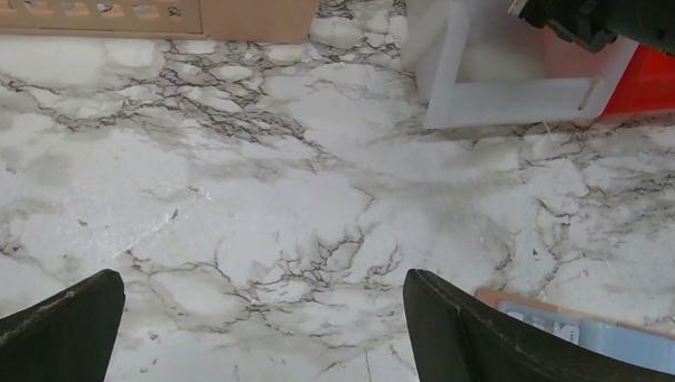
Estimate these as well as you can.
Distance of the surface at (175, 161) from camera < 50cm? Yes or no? yes
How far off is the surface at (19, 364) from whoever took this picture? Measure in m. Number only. 0.083
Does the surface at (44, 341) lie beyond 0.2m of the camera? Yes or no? no
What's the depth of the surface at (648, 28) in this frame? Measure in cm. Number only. 22.4
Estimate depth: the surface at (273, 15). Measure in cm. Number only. 29.6
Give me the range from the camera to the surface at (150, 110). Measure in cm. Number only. 30.2
